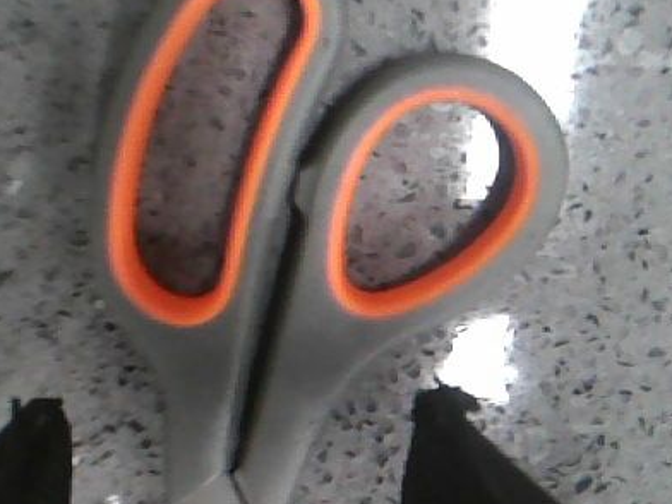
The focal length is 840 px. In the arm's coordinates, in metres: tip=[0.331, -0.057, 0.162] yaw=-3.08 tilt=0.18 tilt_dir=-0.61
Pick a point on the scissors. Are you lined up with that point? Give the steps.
Scissors: pixel (252, 355)
Spot straight below the gripper: (265, 352)
Gap right in the picture: about -0.002 m
Gap up in the picture: about -0.002 m
Picture right, in the arm's axes = (cos(yaw), sin(yaw)) = (cos(-3.08), sin(-3.08)) = (-0.998, -0.062)
Picture up, in the arm's axes = (-sin(yaw), cos(yaw)) = (0.062, -0.998)
Move = gap right * picture right + gap up * picture up = -0.002 * (-0.998, -0.062) + (-0.002) * (0.062, -0.998) = (0.002, 0.002) m
Goal = tip + move = (0.331, -0.057) + (0.002, 0.002) = (0.333, -0.055) m
Length of the move = sqrt(0.002^2 + 0.002^2) = 0.003 m
Lined up (within 0.02 m)? 0.003 < 0.02, so yes
